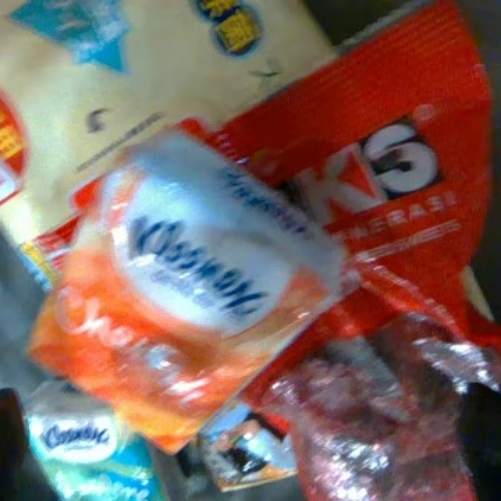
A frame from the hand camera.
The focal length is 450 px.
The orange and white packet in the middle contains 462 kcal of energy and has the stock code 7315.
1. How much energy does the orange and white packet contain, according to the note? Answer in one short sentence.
It contains 462 kcal.
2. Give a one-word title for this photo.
Packaging
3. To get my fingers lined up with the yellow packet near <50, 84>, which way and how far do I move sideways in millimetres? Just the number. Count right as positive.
-49
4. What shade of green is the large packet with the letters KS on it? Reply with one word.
Red
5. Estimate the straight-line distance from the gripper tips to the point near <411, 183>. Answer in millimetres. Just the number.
68
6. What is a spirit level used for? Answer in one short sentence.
A spirit level is used to check whether a surface is perfectly horizontal or vertical.
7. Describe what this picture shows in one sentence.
A blurry close-up shows a jumble of colourful, shiny plastic packets lying on top of one another.
